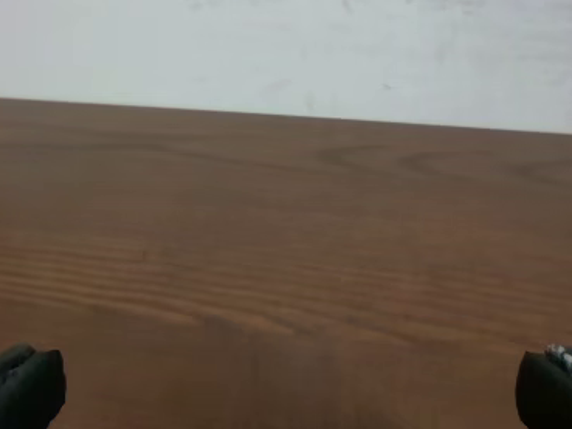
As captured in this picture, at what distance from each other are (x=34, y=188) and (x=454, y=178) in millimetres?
397

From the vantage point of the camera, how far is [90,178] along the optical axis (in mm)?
479

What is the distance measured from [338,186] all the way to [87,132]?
0.294 m

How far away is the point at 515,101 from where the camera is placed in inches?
22.27

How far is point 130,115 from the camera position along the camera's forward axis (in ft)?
1.974

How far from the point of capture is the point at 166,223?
420 millimetres

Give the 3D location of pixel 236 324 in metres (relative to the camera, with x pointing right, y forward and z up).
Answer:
(-0.032, 0.328, -0.071)

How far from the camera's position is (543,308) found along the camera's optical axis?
342 mm

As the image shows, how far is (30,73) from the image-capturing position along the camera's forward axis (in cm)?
61.7

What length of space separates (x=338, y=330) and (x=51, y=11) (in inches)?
19.59

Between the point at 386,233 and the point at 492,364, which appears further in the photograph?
the point at 386,233

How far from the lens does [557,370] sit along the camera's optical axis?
0.090 metres

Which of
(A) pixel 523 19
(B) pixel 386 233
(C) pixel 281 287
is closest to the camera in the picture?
(C) pixel 281 287

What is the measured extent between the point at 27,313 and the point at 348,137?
1.193 feet

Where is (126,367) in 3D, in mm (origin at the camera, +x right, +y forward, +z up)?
(-93, 298, -90)

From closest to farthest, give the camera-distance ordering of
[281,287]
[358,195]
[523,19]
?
1. [281,287]
2. [358,195]
3. [523,19]

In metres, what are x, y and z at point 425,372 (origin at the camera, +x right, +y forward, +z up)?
(0.082, 0.298, -0.093)

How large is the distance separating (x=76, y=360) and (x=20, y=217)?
177 mm

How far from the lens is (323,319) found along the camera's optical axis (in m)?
0.332

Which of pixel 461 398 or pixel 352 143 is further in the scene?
pixel 352 143

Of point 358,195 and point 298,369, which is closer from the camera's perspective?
point 298,369

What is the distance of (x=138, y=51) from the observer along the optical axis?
586mm

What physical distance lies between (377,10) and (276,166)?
203 millimetres
